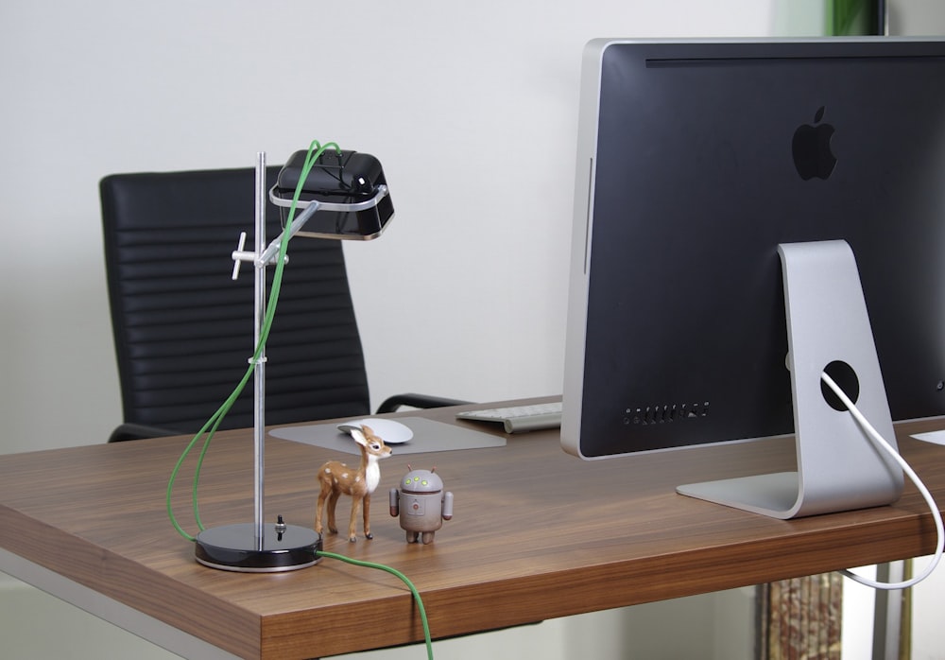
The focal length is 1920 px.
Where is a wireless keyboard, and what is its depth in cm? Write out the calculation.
Pixel: (519, 417)
Endpoints: (456, 417), (560, 416)
Apparent size = sqrt((560 - 456)^2 + (417 - 416)^2) = 104 px
True size: about 14.5 cm
Depth = focal length * true size / apparent size = 1920 * 14.5 / 104 = 267.7 cm
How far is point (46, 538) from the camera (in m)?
2.08
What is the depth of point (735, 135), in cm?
208.5
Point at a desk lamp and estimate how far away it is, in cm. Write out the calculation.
Pixel: (324, 214)
Endpoints: (245, 569), (328, 149)
Apparent size = sqrt((328 - 245)^2 + (569 - 149)^2) = 428 px
True size: about 43.1 cm
Depth = focal length * true size / apparent size = 1920 * 43.1 / 428 = 193.3 cm
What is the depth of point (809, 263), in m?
2.13
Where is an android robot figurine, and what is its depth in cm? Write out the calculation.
Pixel: (420, 504)
Endpoints: (419, 470), (424, 543)
Apparent size = sqrt((424 - 419)^2 + (543 - 470)^2) = 73 px
True size: about 7.5 cm
Depth = focal length * true size / apparent size = 1920 * 7.5 / 73 = 197.3 cm
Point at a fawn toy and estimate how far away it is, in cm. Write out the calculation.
Pixel: (352, 483)
Endpoints: (332, 532), (373, 432)
Apparent size = sqrt((373 - 332)^2 + (532 - 432)^2) = 108 px
True size: about 11.2 cm
Depth = focal length * true size / apparent size = 1920 * 11.2 / 108 = 199.1 cm
